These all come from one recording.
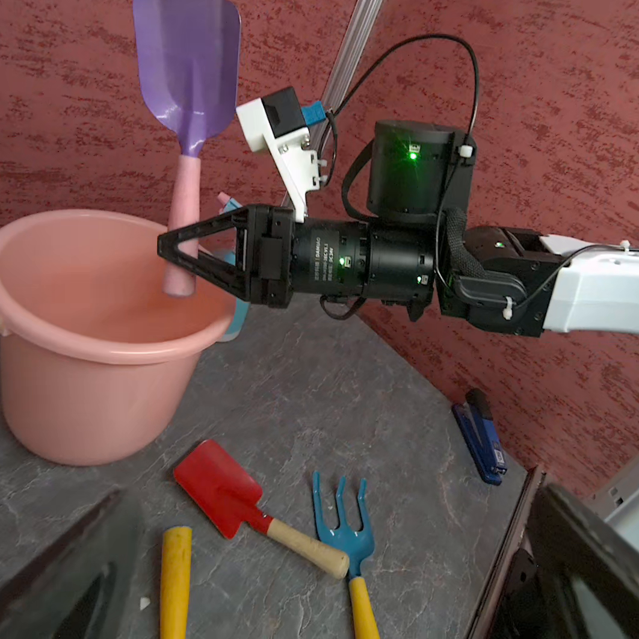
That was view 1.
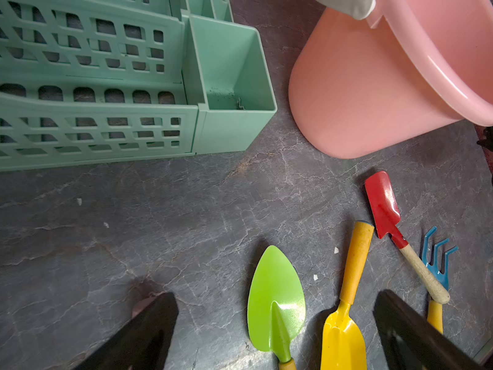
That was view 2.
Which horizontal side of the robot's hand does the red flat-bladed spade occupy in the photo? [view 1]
left
